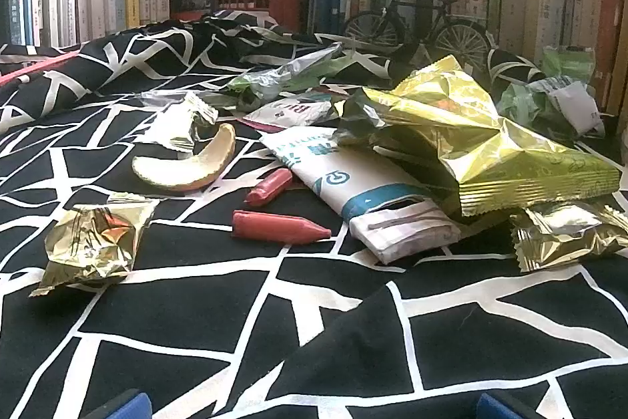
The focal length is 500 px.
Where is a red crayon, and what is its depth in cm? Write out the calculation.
Pixel: (247, 224)
Opposite edges: (233, 222), (330, 235)
Apparent span = √((330 - 233)² + (235 - 222)²) = 98 px
True span ≈ 4.5 cm
Distance = focal length × true span / apparent span = 500 × 4.5 / 98 = 23.0 cm
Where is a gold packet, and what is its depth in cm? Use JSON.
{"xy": [92, 245], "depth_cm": 20.3}
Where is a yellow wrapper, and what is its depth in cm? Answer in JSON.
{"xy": [500, 164], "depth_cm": 19.3}
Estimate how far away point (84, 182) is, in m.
0.29
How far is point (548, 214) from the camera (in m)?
0.21
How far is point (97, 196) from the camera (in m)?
0.27
